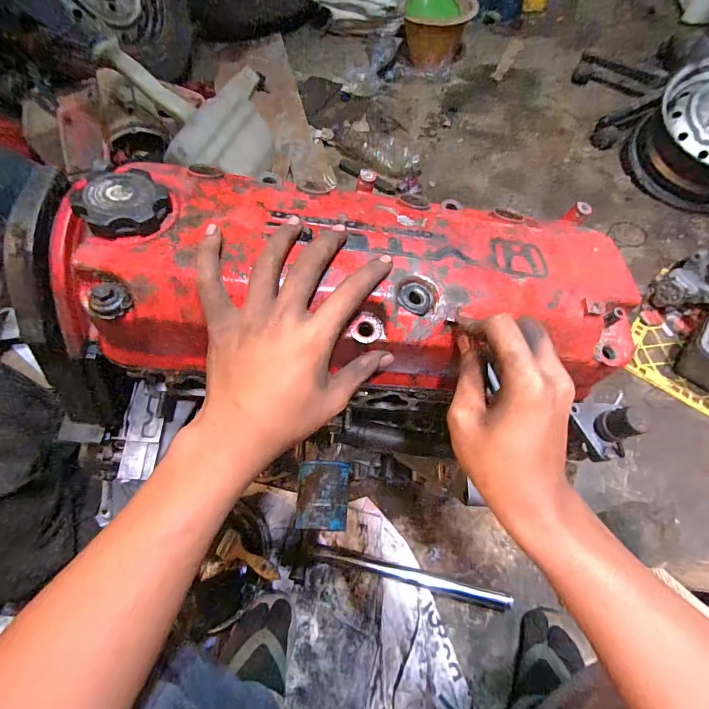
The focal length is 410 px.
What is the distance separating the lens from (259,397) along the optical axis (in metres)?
0.26

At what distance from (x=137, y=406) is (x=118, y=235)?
0.20 meters

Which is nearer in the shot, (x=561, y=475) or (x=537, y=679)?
(x=561, y=475)

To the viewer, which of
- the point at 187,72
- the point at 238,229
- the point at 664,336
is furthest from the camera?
the point at 187,72

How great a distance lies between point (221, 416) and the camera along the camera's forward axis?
0.846 feet

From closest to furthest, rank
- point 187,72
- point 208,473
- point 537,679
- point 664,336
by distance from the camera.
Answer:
point 208,473 < point 537,679 < point 664,336 < point 187,72

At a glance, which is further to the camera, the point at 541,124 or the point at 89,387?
the point at 541,124

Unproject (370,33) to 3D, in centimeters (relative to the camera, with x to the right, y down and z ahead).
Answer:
(5.5, -112.2, 141.7)

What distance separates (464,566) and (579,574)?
52.8 cm

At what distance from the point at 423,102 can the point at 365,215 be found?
123.0 cm

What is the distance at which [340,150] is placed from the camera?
47.51 inches

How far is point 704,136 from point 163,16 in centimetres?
158.3

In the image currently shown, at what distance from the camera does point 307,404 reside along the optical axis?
0.26m

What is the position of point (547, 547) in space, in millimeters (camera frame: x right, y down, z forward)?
(117, 116, 244)

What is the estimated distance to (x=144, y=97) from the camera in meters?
0.94

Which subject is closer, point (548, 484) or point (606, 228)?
point (548, 484)

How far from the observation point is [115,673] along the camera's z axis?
0.21 metres

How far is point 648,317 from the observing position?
2.978ft

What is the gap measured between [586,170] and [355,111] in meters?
0.72

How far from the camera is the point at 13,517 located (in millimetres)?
555

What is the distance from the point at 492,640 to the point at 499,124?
1339 millimetres

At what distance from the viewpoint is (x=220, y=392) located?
262 millimetres

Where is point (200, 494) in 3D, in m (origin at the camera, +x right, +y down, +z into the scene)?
(-0.091, 0.082, 0.238)
